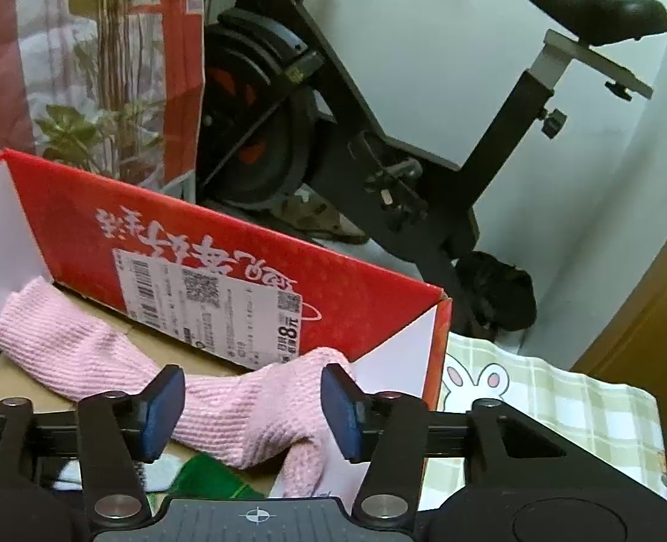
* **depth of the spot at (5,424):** 6.7 centimetres
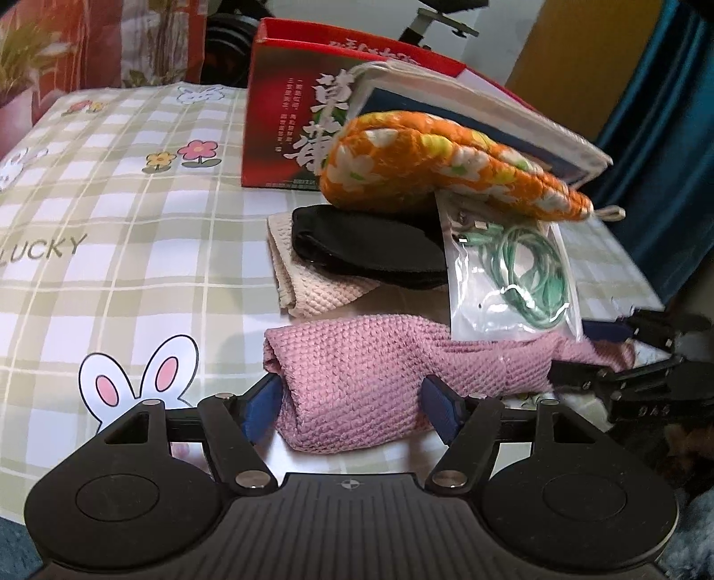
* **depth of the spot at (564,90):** 59.0 centimetres
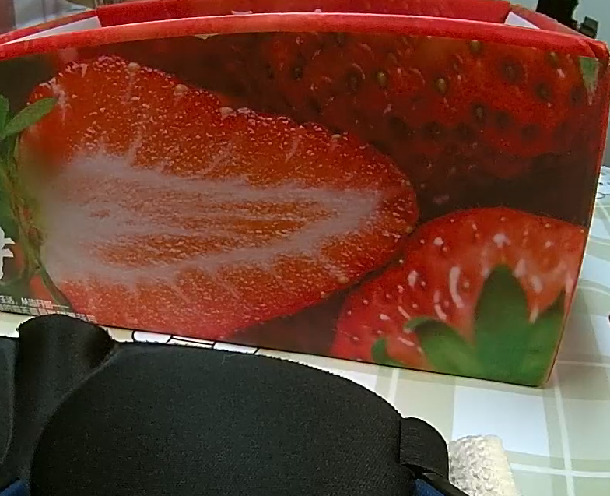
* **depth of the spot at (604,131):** 16.4 centimetres
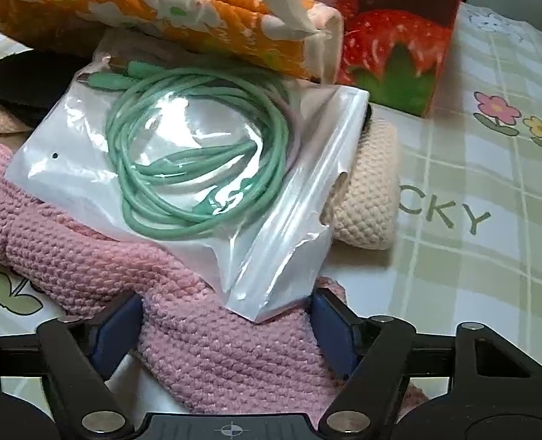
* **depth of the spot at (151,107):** 17.6 centimetres
